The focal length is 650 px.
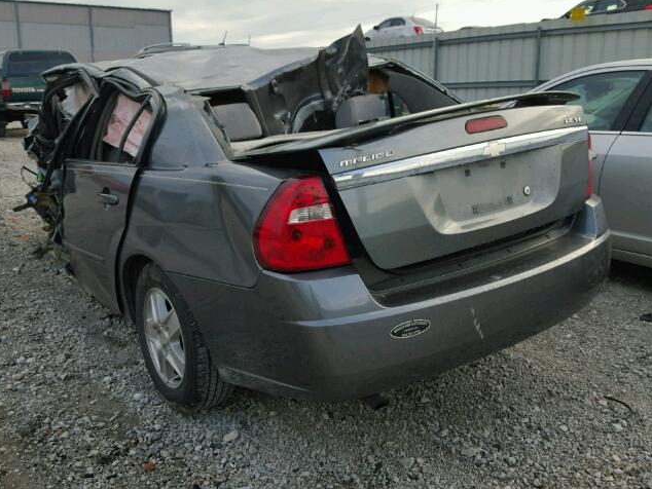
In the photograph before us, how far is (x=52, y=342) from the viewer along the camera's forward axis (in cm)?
389

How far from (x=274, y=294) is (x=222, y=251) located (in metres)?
0.31

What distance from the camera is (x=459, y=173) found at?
2489 millimetres

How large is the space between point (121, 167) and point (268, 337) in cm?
136

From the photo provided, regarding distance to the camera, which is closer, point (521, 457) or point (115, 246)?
point (521, 457)

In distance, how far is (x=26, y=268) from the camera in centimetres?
538

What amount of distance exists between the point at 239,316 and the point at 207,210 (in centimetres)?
44

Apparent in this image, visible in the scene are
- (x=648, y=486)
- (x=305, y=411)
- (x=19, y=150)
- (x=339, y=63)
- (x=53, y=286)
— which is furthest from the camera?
(x=19, y=150)

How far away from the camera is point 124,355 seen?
12.1 ft

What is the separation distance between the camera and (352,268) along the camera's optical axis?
7.56 ft

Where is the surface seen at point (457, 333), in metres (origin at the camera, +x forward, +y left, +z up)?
(2.38, -0.48, -0.33)

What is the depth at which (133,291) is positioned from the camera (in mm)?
3317

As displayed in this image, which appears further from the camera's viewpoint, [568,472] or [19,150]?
[19,150]

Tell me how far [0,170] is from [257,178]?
9.97m

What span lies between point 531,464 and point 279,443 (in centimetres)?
104

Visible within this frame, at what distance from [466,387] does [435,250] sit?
1.02 metres

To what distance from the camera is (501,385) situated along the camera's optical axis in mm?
3167

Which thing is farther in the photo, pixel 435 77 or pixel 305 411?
pixel 435 77

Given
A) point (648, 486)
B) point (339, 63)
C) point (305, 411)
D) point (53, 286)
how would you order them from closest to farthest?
1. point (648, 486)
2. point (305, 411)
3. point (339, 63)
4. point (53, 286)

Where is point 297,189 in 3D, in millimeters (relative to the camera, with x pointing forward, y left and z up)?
(2275, 99, 193)

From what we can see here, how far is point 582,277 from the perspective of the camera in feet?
9.18

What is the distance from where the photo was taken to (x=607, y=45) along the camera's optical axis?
1102 centimetres

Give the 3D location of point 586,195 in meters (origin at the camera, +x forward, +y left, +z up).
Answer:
(3.04, -1.22, 0.23)
